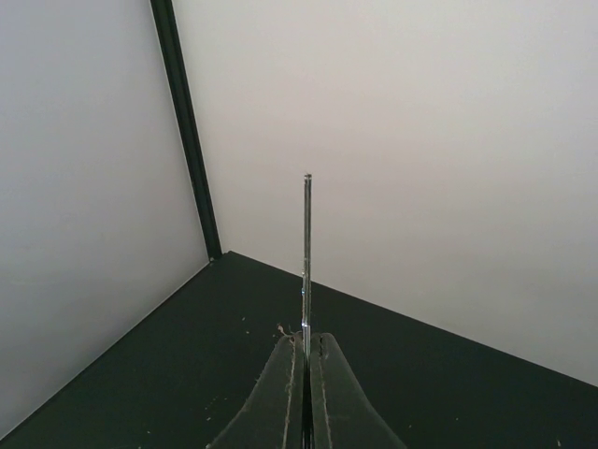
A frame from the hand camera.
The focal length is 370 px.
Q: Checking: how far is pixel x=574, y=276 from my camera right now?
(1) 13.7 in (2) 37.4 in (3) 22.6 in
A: (3) 22.6 in
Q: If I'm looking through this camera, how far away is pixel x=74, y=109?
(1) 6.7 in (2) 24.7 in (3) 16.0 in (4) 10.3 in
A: (2) 24.7 in
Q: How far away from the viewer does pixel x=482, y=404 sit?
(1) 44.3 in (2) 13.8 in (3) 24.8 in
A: (3) 24.8 in
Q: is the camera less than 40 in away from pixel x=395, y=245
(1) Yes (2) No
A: (1) Yes
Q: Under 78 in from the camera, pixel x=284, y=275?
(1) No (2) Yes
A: (2) Yes
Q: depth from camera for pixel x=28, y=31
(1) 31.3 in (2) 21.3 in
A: (2) 21.3 in
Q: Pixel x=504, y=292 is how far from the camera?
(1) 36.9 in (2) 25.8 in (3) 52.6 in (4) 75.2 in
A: (2) 25.8 in
